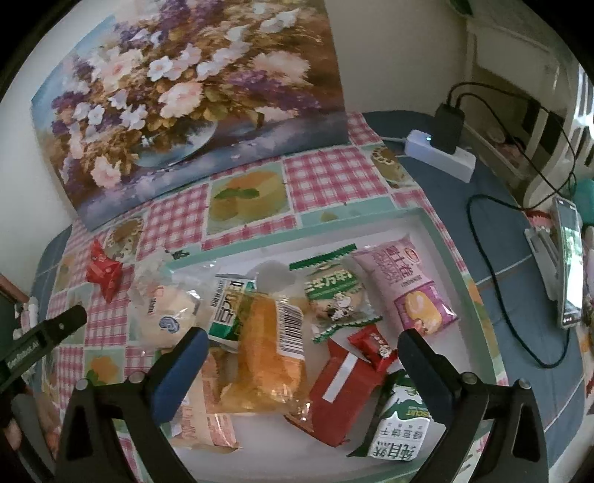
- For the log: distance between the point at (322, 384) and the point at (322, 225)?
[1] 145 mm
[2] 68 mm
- 1
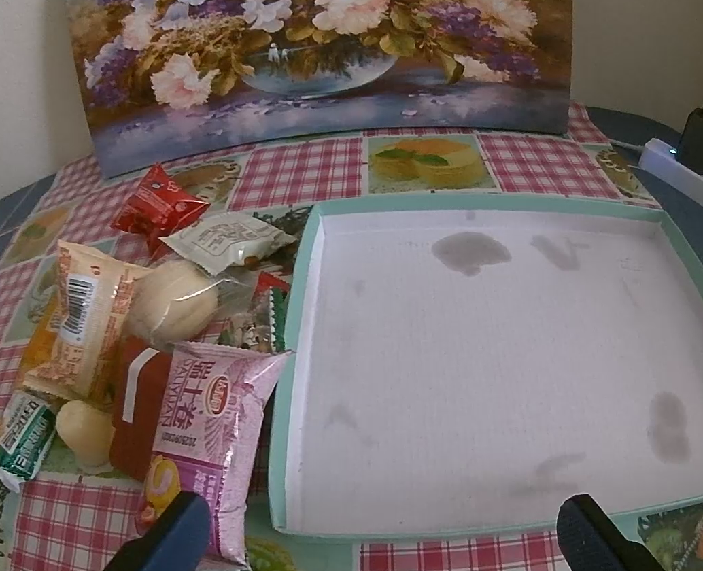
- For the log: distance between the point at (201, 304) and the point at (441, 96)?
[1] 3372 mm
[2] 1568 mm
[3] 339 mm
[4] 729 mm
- 3
